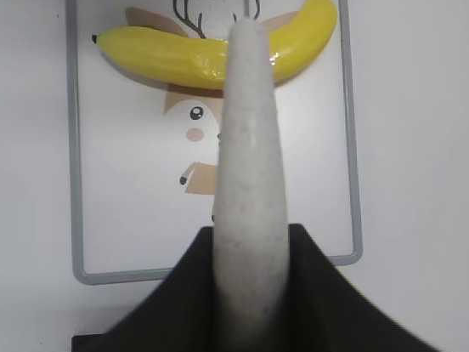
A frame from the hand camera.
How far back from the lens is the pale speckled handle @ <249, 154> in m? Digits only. 0.101
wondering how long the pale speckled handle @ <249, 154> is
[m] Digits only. 0.084
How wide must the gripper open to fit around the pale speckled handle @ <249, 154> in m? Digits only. 0.017
